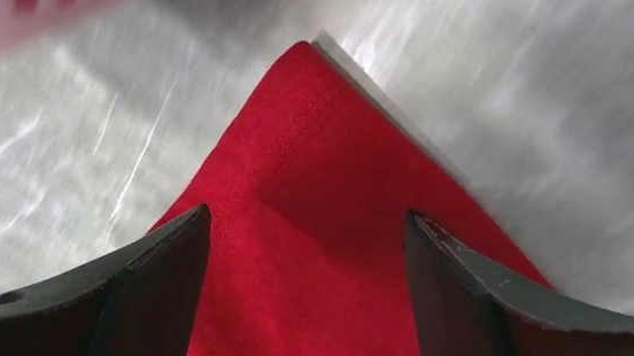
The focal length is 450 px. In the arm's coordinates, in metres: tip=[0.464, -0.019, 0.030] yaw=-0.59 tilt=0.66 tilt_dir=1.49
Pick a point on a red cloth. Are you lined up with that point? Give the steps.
Red cloth: pixel (304, 348)
Where the gripper would land, going straight down: (320, 206)
Gap right in the image ≈ -0.007 m
Gap up in the image ≈ -0.065 m
Image right, in the arm's axes = (cos(yaw), sin(yaw)) = (cos(-0.59), sin(-0.59)) = (0.831, -0.556)
Image up, in the arm's axes = (-sin(yaw), cos(yaw)) = (0.556, 0.831)
Move = gap right × image right + gap up × image up = -0.007 × (0.831, -0.556) + (-0.065) × (0.556, 0.831) = (-0.042, -0.050) m
New position = tip + move = (0.464, -0.019) + (-0.042, -0.050) = (0.422, -0.069) m
Length of the move = √((-0.042)² + (-0.050)²) = 0.065 m
Lined up (within 0.02 m)? 0.065 ≥ 0.02, so no
